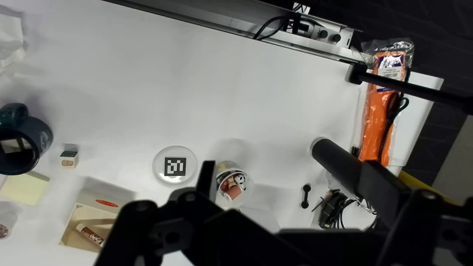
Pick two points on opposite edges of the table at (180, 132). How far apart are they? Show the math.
True size: about 81.3 cm
Edges: (53, 132), (358, 132)
Size in pixels = 358 - 53 = 305 px
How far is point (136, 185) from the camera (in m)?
0.719
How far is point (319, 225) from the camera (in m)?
0.903
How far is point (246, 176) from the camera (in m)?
0.718
